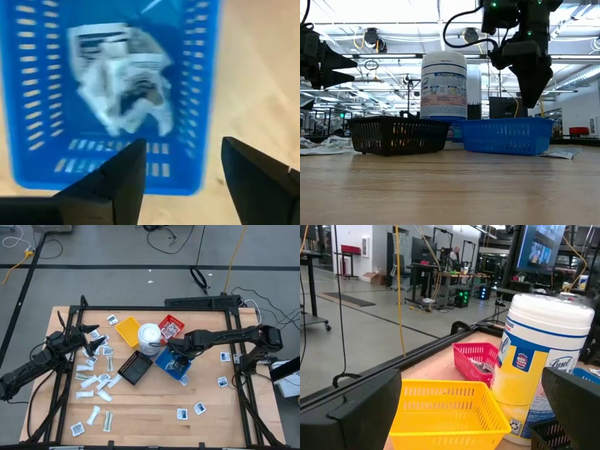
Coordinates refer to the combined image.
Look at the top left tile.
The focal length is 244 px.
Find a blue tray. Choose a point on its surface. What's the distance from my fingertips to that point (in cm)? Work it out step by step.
Where the fingertips would meet: at (182, 146), depth ≈ 10.9 cm
Blue tray: at (23, 81), depth ≈ 14.1 cm
Ahead = object depth − fingertip depth = 14.1 − 10.9 = 3.2 cm
Right of the fingertips ≈ -9.0 cm
Down from the fingertips ≈ -3.2 cm
Straight-line distance = √(ahead² + right² + down²) = √(3.2² + (-9.0)² + (-3.2)²) = 10.1 cm
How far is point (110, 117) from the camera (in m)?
0.18
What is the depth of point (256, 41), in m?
0.18
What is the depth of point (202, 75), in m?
0.14
